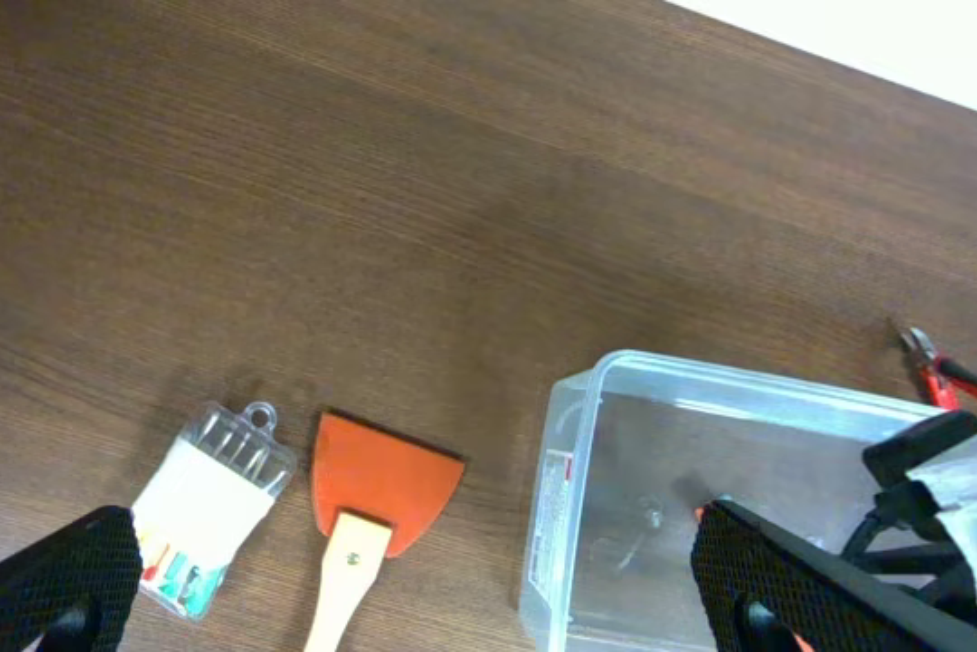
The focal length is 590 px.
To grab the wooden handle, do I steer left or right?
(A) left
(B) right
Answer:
(A)
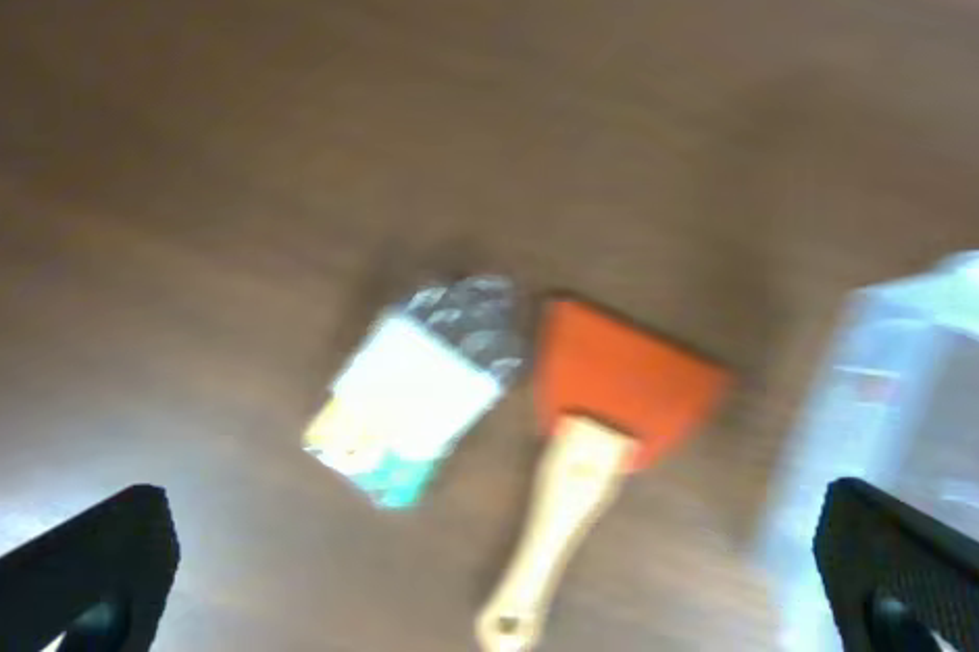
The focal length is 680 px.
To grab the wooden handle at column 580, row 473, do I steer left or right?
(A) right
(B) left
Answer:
(A)
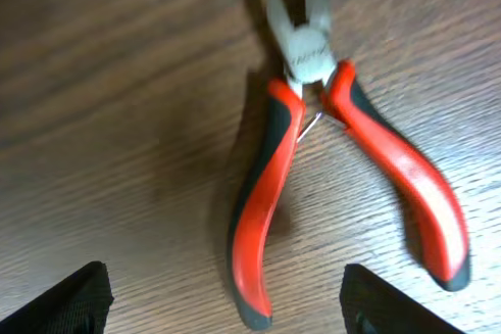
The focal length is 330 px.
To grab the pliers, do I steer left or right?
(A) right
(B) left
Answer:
(A)
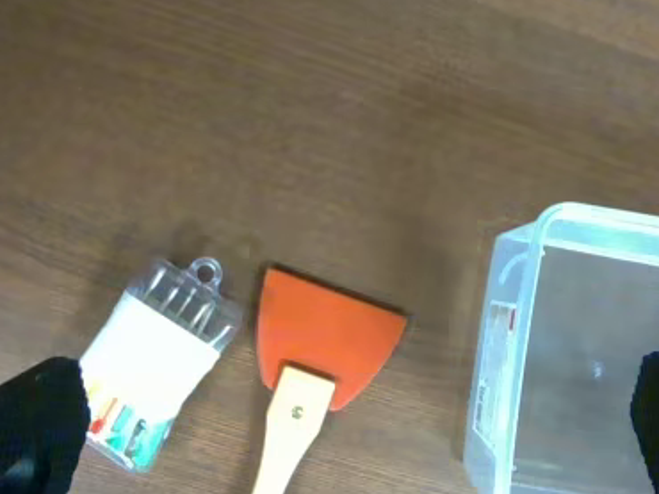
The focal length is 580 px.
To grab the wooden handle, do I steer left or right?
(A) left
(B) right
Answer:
(A)
